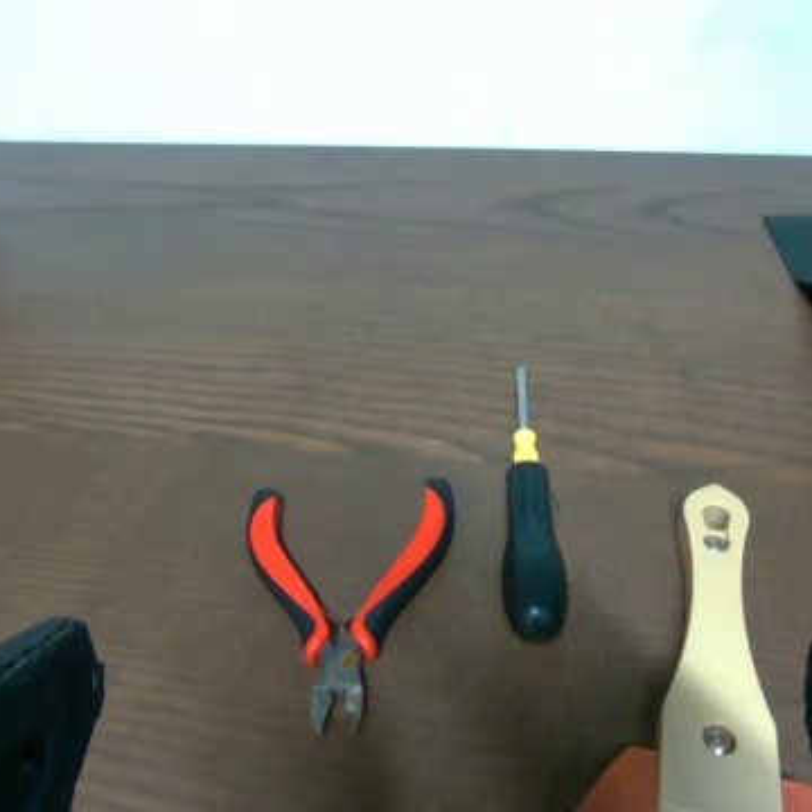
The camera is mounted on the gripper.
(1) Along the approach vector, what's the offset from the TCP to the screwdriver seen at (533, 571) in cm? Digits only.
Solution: 14.1
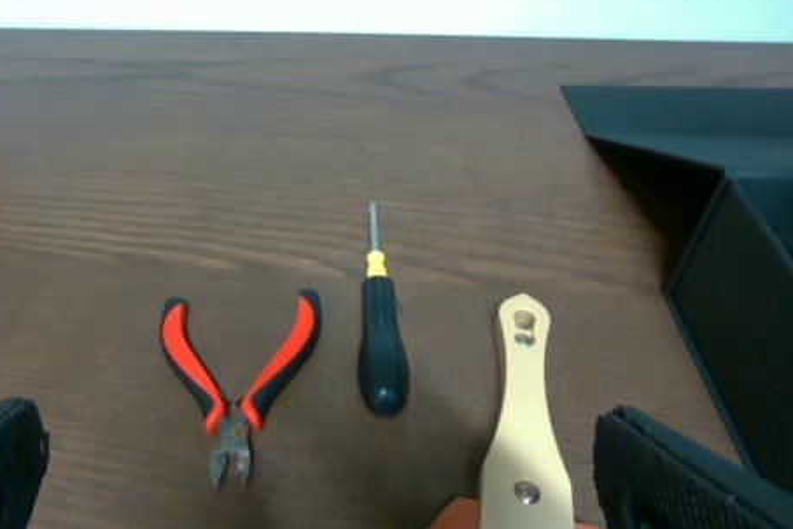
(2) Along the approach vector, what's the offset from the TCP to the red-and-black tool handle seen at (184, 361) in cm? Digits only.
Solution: 14.9
